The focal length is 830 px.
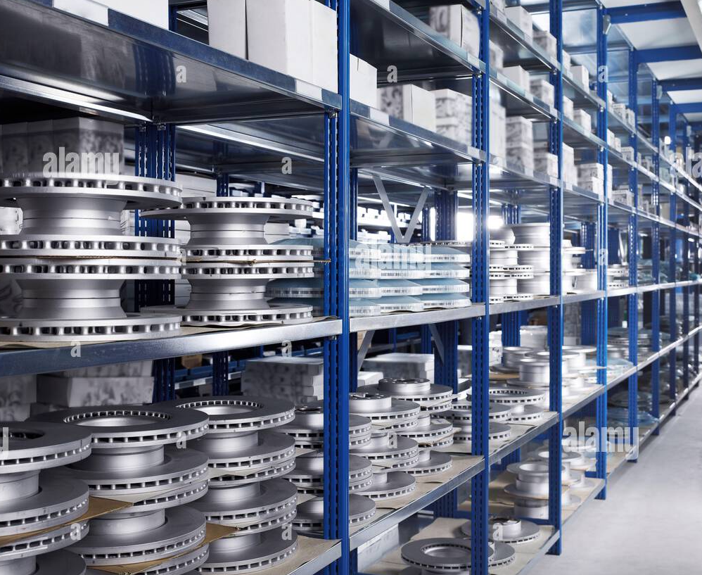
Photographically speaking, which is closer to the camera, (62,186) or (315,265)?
(62,186)

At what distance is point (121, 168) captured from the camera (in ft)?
8.97

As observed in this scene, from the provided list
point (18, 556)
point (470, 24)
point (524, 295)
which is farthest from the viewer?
point (524, 295)

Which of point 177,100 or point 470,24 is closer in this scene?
point 177,100

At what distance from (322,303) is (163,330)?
0.74 m

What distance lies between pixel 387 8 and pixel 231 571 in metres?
1.81

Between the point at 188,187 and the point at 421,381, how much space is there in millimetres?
1388

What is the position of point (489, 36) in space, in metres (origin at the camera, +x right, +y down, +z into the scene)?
(0.63, -1.13, 3.73)

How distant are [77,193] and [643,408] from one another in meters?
7.92

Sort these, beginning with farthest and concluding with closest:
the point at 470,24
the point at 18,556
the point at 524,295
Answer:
1. the point at 524,295
2. the point at 470,24
3. the point at 18,556

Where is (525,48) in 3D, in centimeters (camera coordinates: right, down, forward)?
(93, -128, 439)

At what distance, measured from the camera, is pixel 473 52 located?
3.60m

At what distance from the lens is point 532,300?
4351mm

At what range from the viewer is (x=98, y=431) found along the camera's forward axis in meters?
2.01

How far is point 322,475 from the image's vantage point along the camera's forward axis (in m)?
2.68

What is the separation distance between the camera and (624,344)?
7.63 meters

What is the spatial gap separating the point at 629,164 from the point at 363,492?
4.80 metres

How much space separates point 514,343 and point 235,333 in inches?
173

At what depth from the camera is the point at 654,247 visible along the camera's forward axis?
25.7 ft

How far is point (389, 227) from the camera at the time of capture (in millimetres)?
9266

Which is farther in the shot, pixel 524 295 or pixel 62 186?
pixel 524 295

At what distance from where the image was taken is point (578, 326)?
824cm

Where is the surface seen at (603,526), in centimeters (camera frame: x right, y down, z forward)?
(162, 153, 523)
